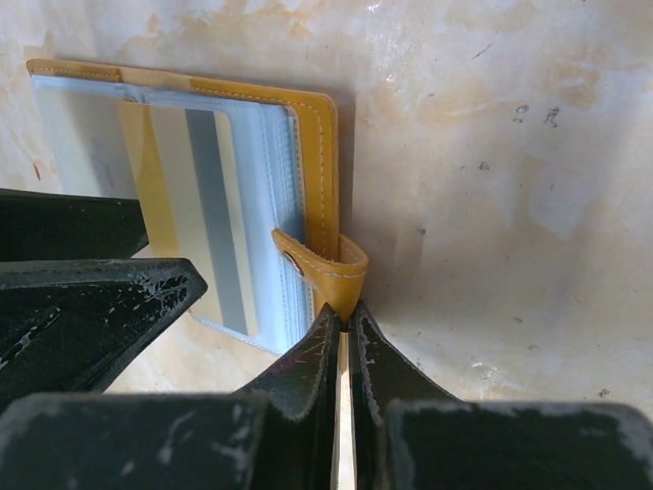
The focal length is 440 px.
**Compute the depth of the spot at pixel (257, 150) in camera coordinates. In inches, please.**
5.3 inches

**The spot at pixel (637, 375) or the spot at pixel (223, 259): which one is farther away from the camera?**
the spot at pixel (223, 259)

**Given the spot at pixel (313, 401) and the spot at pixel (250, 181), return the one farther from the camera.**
the spot at pixel (250, 181)

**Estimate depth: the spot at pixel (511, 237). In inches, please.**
4.3 inches

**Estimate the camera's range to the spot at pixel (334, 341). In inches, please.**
4.2 inches

